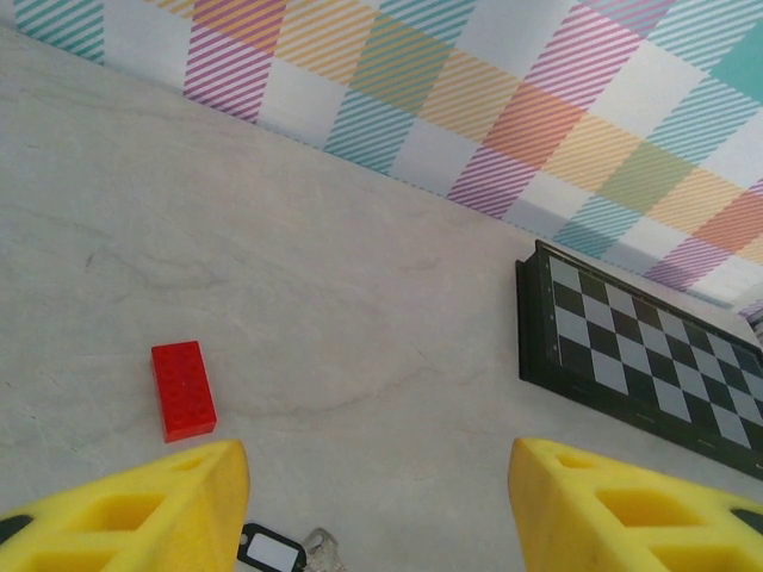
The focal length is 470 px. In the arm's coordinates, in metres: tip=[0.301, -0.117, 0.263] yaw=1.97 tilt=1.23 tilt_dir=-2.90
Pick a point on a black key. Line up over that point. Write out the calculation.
Black key: at (272, 549)
Going straight down, the gripper lands: below the picture
Gap right in the picture ≈ 0.037 m
Gap up in the picture ≈ 0.039 m
Picture right, in the arm's axes = (cos(yaw), sin(yaw)) = (cos(1.97), sin(1.97)) = (-0.389, 0.921)
Picture up, in the arm's axes = (-sin(yaw), cos(yaw)) = (-0.921, -0.389)
Move = gap right * picture right + gap up * picture up = 0.037 * (-0.389, 0.921) + 0.039 * (-0.921, -0.389) = (-0.050, 0.019) m
Target = tip + move = (0.301, -0.117) + (-0.050, 0.019) = (0.251, -0.098) m
Length of the move = sqrt((-0.050)^2 + 0.019^2) = 0.053 m
Lined up already (within 0.02 m)? 0.053 >= 0.02, so no
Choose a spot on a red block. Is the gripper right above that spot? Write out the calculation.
Red block: at (183, 389)
Going straight down, the gripper lands: below the picture
Gap right in the picture ≈ -0.042 m
Gap up in the picture ≈ 0.125 m
Picture right, in the arm's axes = (cos(yaw), sin(yaw)) = (cos(1.97), sin(1.97)) = (-0.389, 0.921)
Picture up, in the arm's axes = (-sin(yaw), cos(yaw)) = (-0.921, -0.389)
Move = gap right * picture right + gap up * picture up = -0.042 * (-0.389, 0.921) + 0.125 * (-0.921, -0.389) = (-0.099, -0.087) m
Target = tip + move = (0.301, -0.117) + (-0.099, -0.087) = (0.202, -0.204) m
Length of the move = sqrt((-0.099)^2 + (-0.087)^2) = 0.132 m
Lined up (within 0.02 m)? 0.132 >= 0.02, so no
